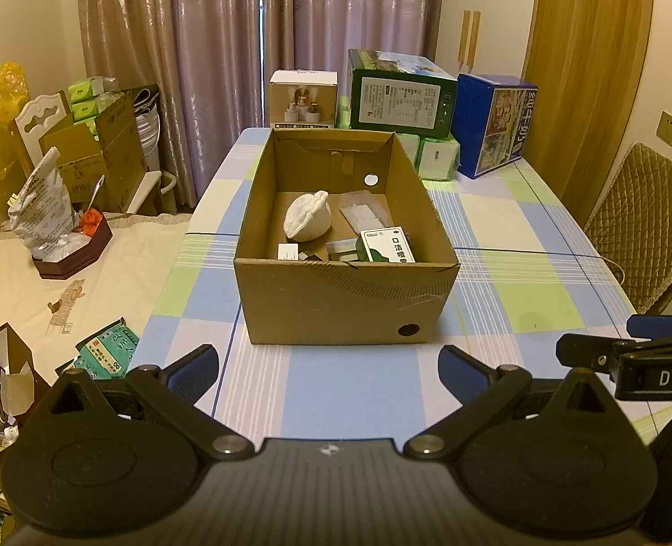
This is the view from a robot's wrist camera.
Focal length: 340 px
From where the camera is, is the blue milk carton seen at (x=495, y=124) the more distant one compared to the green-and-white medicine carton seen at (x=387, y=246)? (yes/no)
Yes
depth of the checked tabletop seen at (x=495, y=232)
22.7 inches
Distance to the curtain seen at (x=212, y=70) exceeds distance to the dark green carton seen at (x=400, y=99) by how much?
31.8 inches
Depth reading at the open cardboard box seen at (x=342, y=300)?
13.0 inches
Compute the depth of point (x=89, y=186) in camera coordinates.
36.9 inches
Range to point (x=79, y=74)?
47.5 inches
